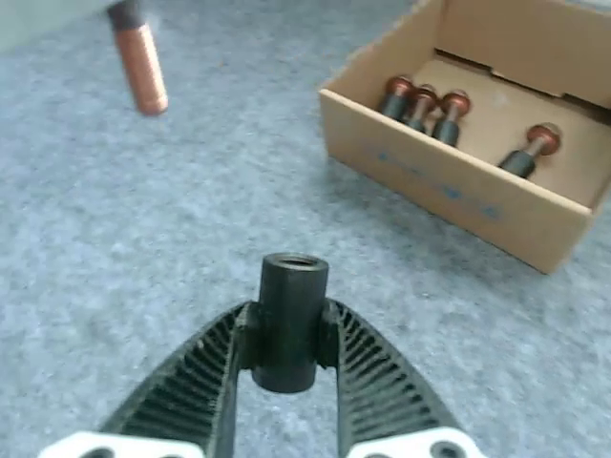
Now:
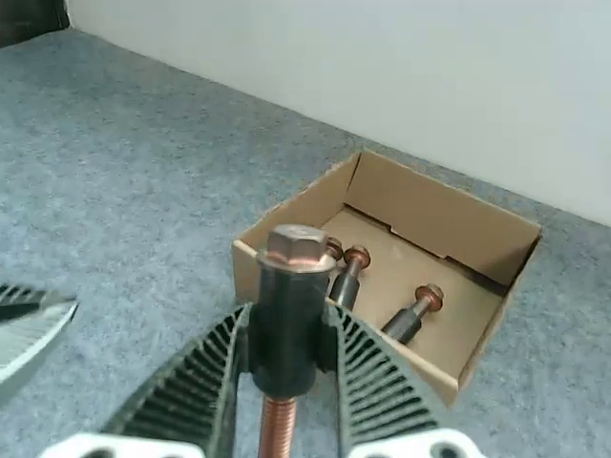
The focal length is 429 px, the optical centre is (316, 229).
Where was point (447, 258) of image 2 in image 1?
[564, 96]
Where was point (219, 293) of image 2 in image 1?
[310, 154]
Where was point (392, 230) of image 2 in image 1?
[494, 72]
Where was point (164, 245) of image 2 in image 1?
[248, 115]
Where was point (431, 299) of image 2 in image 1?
[548, 139]
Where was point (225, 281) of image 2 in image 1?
[315, 141]
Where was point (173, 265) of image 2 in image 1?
[260, 131]
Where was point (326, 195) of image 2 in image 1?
[416, 37]
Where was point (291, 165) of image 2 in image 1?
[370, 17]
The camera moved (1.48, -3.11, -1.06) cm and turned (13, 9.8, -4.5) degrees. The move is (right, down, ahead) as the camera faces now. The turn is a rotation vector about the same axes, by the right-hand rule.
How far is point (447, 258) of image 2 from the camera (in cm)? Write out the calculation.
Match in image 1: (564, 96)
Lens distortion: small
Without the rotation = (564, 96) rotated by (-13, -9.8, 4.5) degrees = (472, 218)
Disparity in y = 218 - 258 = -40 px
Pixels from centre = 218 - 229 = -11 px
Depth = (focal length * move down - pixels from centre * move ahead) / disparity = (429 * (-3.11) - (-11) * (-1.06)) / (-40) = (-1334.19 - 11.66) / (-40) = -1345.85 / (-40) = 33.6 cm
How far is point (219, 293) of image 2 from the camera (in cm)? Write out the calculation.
Match in image 1: (310, 154)
Lens distortion: small
Without the rotation = (310, 154) rotated by (-13, -9.8, 4.5) degrees = (238, 249)
Disparity in y = 249 - 293 = -44 px
Pixels from centre = 249 - 229 = 20 px
Depth = (focal length * move down - pixels from centre * move ahead) / disparity = (429 * (-3.11) - 20 * (-1.06)) / (-44) = (-1334.19 - (-21.2)) / (-44) = -1312.99 / (-44) = 29.8 cm
